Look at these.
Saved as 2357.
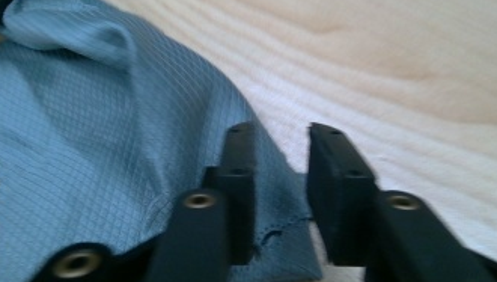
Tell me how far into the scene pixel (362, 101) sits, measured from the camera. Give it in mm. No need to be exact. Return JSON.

{"result_mm": 148}

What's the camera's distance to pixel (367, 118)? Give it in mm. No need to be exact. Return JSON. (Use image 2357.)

{"result_mm": 144}

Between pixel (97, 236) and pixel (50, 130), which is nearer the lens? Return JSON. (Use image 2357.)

{"result": "pixel (97, 236)"}

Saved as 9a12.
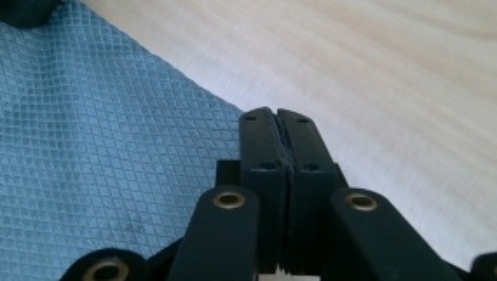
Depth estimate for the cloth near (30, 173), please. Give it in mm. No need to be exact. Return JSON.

{"result_mm": 109}

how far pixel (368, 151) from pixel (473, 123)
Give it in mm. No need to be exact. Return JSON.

{"result_mm": 43}

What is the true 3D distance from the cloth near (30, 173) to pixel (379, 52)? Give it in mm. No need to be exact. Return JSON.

{"result_mm": 132}

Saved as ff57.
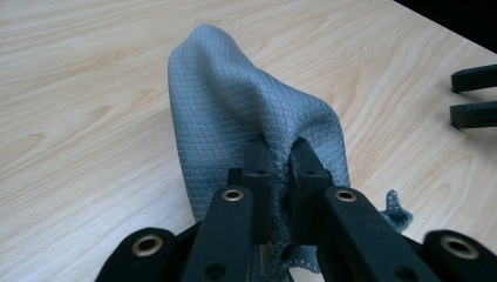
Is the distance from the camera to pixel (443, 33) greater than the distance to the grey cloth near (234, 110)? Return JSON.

{"result": true}

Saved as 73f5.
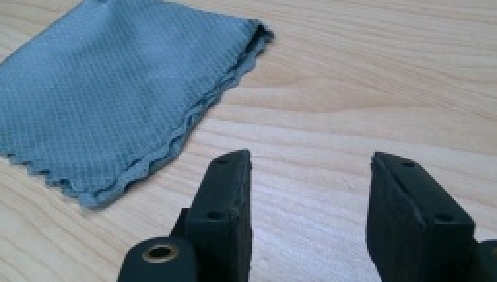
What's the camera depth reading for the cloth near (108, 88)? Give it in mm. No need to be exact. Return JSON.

{"result_mm": 223}

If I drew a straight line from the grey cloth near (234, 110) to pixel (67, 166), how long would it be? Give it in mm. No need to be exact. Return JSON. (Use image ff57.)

{"result_mm": 135}

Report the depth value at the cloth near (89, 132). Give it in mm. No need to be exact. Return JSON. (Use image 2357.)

{"result_mm": 145}

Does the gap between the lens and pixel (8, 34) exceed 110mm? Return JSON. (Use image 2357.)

{"result": true}

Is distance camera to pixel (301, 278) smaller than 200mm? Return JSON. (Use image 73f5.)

{"result": true}

